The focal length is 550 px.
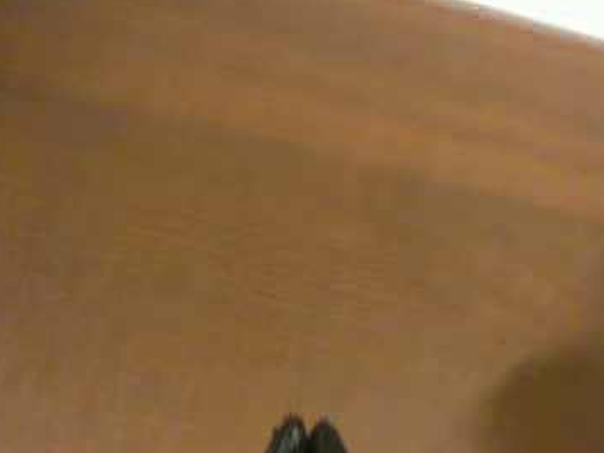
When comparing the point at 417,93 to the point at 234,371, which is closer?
the point at 234,371

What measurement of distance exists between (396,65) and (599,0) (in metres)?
0.152

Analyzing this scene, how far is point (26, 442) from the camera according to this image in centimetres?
27.7

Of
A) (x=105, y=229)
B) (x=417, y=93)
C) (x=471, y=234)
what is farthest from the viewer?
(x=417, y=93)

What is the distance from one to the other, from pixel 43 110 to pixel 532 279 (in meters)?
0.320

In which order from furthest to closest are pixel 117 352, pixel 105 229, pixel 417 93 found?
pixel 417 93 → pixel 105 229 → pixel 117 352

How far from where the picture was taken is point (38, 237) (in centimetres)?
31.3

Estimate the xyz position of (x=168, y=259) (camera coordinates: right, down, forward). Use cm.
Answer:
(-7.7, 1.9, 31.8)

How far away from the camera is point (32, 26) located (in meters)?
0.359

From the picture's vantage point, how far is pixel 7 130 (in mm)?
332

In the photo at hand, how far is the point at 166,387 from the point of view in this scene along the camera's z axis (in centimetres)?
29.4

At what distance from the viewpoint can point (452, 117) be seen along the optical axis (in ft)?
1.234

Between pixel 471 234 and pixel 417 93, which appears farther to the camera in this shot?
pixel 417 93

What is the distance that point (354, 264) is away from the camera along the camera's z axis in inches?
13.04

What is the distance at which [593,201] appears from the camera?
1.207 feet

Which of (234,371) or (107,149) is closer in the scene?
(234,371)

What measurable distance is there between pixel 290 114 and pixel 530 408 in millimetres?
234

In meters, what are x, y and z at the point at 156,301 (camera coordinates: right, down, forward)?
(-0.081, 0.042, 0.309)

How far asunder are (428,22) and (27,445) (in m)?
0.368

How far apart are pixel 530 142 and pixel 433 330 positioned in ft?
0.503

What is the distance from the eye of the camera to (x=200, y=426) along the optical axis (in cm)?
28.9

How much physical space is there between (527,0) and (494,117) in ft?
0.312

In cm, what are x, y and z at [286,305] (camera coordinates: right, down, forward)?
(-0.9, 4.6, 31.7)
